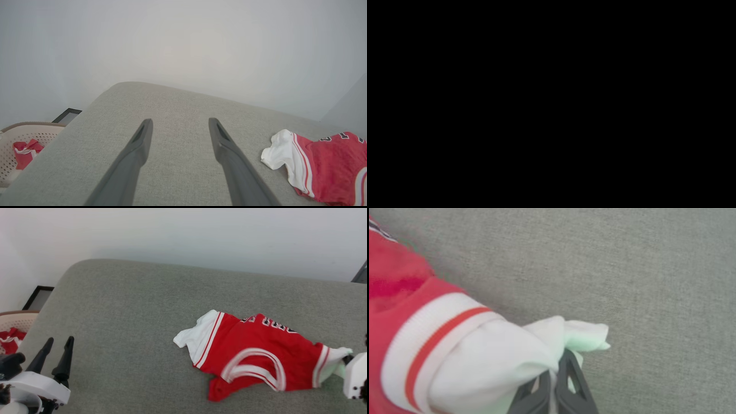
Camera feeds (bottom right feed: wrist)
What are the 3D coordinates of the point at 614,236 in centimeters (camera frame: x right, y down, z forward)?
(5.2, -6.2, 23.0)

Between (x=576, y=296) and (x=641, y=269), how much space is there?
60 millimetres

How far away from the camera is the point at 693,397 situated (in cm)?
18.8

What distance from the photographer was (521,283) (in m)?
0.20

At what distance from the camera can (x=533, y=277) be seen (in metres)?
0.20

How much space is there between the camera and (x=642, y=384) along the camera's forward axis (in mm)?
187

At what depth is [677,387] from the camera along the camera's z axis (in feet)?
0.62

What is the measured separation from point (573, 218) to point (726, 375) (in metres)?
0.17

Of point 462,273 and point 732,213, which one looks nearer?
point 462,273

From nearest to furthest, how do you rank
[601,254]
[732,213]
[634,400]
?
[634,400] < [601,254] < [732,213]

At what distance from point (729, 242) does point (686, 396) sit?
0.498 ft

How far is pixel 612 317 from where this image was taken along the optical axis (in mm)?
201

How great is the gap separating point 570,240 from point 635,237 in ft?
0.19

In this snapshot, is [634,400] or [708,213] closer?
[634,400]

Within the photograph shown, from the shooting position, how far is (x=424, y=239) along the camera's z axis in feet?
0.68

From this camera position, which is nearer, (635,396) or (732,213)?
(635,396)

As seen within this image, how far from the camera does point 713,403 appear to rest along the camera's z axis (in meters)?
0.19

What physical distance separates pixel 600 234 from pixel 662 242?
55 millimetres

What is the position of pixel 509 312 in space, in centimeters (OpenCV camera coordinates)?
(-3.0, 0.2, 19.2)

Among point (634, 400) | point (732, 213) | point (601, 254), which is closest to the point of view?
point (634, 400)

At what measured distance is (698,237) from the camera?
0.803ft

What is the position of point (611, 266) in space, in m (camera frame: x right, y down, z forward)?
(0.047, -0.035, 0.218)

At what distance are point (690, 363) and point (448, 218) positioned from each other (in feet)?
0.69
